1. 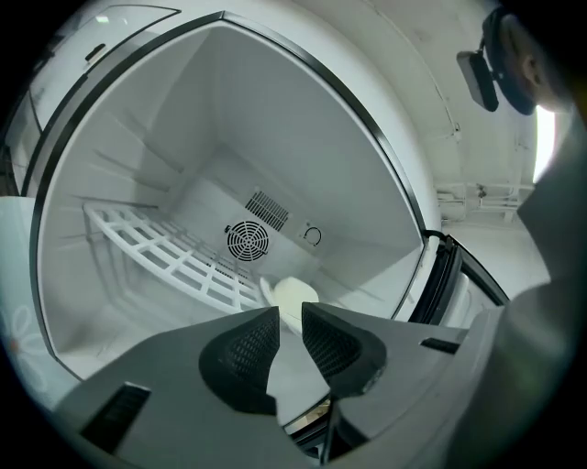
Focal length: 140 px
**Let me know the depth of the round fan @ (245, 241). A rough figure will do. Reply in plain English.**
Approximately 257 mm.

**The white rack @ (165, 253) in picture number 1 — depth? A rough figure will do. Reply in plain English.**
That's 107 mm.

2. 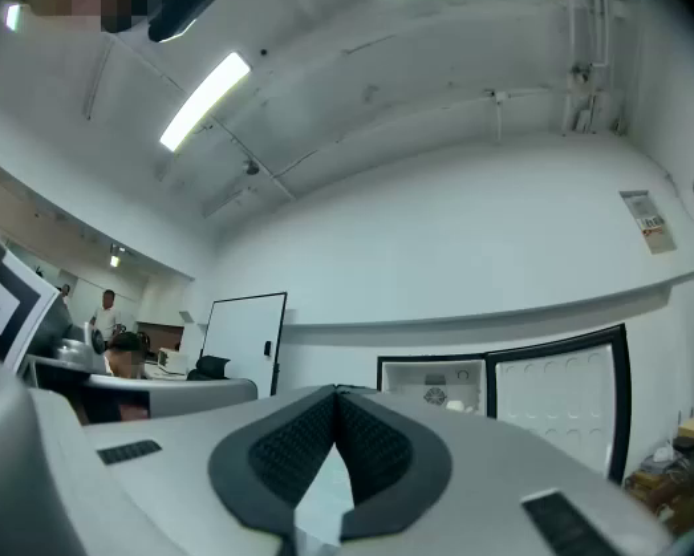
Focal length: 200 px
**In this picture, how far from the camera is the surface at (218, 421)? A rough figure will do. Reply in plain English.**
Depth: 56 mm.

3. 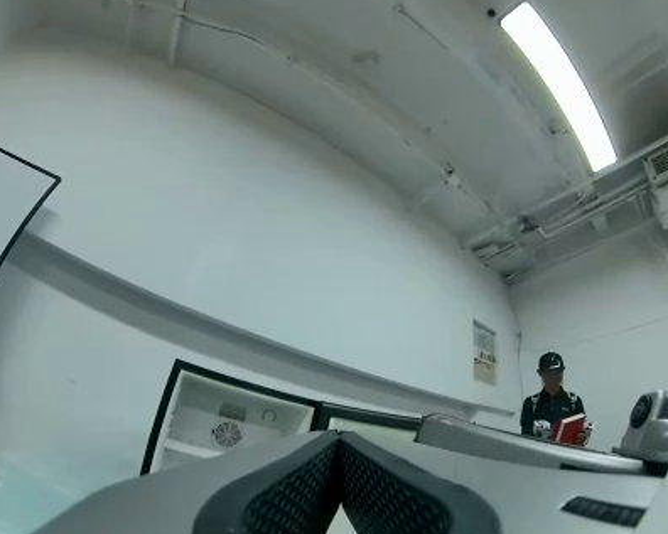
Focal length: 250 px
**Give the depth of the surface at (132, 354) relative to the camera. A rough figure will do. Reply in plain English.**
That's 910 mm.

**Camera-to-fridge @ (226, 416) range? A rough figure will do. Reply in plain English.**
Depth: 686 mm.

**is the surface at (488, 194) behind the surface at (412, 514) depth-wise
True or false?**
True.

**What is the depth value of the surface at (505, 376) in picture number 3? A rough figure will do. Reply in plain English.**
The depth is 1934 mm.

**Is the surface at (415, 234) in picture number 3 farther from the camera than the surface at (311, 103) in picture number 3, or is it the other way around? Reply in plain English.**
I think the surface at (415, 234) in picture number 3.

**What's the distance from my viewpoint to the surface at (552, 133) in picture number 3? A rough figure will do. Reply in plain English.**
1494 mm, roughly.

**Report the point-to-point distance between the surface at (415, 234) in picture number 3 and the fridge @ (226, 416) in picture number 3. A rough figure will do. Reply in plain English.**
The distance is about 1830 mm.

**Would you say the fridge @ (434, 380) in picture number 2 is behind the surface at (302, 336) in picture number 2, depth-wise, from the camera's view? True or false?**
False.

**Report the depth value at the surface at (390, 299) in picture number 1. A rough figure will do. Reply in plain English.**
The depth is 164 mm.

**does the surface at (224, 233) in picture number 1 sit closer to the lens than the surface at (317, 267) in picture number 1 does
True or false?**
True.

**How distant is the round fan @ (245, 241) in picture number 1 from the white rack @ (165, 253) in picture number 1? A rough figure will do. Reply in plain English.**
I'd say 153 mm.

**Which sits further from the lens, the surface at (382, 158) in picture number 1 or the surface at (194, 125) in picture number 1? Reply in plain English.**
The surface at (194, 125) in picture number 1 is farther.

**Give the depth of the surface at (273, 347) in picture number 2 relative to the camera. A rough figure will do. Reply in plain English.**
1404 mm from the camera.

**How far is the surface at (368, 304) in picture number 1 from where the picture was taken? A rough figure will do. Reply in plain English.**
184 mm or so.

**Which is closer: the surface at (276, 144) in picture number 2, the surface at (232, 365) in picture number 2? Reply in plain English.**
It's the surface at (232, 365) in picture number 2.

